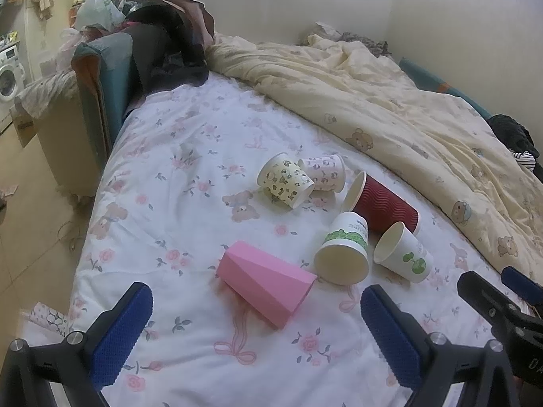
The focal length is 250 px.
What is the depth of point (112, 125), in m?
0.43
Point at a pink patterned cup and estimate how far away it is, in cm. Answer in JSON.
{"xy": [324, 173], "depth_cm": 39.3}
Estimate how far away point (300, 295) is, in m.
0.22
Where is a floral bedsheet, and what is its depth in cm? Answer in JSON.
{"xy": [183, 358], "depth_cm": 21.0}
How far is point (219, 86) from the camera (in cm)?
69.9
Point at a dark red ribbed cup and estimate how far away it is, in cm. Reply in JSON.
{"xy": [382, 203], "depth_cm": 34.0}
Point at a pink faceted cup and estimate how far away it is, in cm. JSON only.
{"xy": [266, 289], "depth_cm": 23.1}
